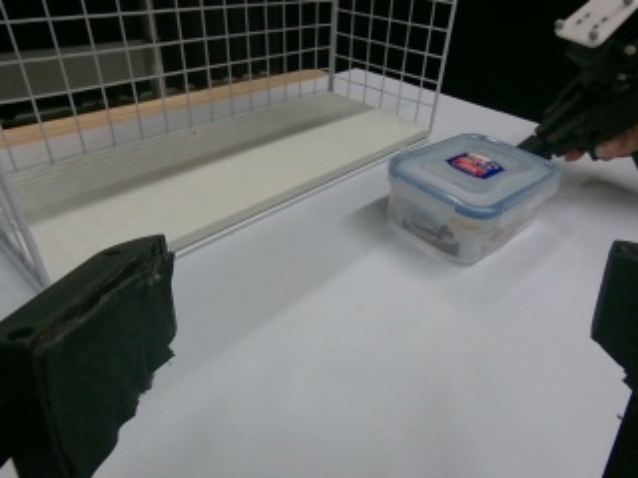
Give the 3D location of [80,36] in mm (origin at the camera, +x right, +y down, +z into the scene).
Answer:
(-235, -201, 440)

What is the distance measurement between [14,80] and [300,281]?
343 mm

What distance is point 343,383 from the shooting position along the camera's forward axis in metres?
0.22

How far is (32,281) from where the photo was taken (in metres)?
0.27

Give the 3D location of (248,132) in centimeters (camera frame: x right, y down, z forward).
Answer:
(-7.0, -10.7, 43.8)

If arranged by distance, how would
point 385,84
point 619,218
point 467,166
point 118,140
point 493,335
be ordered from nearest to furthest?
point 493,335 < point 467,166 < point 619,218 < point 118,140 < point 385,84

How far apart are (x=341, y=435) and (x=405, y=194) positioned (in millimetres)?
177

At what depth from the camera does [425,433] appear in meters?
0.20

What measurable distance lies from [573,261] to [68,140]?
1.478 ft

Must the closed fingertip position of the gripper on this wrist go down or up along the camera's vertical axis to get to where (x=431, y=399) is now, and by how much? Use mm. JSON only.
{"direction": "down", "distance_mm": 73}

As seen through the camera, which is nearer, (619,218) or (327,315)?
(327,315)

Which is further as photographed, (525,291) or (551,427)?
(525,291)

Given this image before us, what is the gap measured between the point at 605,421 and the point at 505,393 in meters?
0.05

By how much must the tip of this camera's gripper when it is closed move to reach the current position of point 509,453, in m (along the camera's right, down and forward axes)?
(0.071, 0.091, 0.080)

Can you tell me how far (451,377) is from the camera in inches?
8.87

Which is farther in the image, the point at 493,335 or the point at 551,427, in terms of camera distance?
the point at 493,335

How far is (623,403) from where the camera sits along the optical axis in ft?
0.71

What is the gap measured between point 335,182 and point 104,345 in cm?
33.4

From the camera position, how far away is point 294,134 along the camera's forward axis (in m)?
0.44

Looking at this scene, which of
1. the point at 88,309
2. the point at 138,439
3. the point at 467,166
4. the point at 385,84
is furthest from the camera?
the point at 385,84

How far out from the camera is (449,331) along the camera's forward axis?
0.829 ft

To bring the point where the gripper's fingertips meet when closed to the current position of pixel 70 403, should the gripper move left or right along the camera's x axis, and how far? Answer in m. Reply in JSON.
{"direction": "left", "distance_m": 0.050}

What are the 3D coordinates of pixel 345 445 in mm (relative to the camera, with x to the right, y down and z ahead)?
(12, 93, 194)

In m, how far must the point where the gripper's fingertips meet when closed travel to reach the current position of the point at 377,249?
0.20

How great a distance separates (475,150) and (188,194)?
229 millimetres

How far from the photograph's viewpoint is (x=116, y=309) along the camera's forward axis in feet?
0.23

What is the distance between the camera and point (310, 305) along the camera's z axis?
0.27 m
